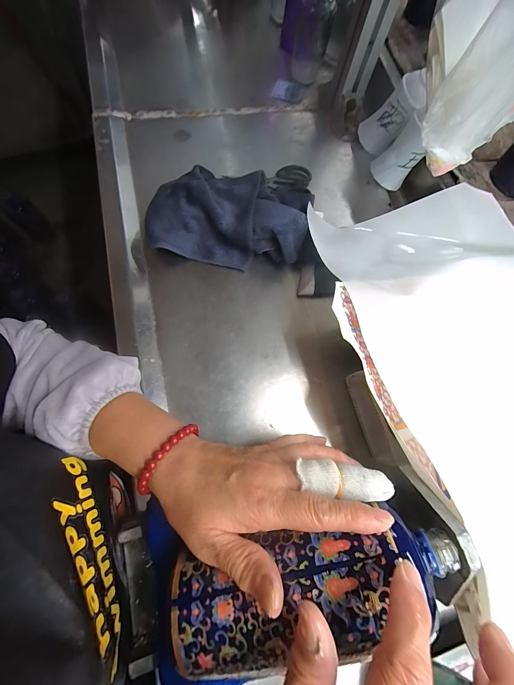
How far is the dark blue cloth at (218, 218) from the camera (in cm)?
36.3
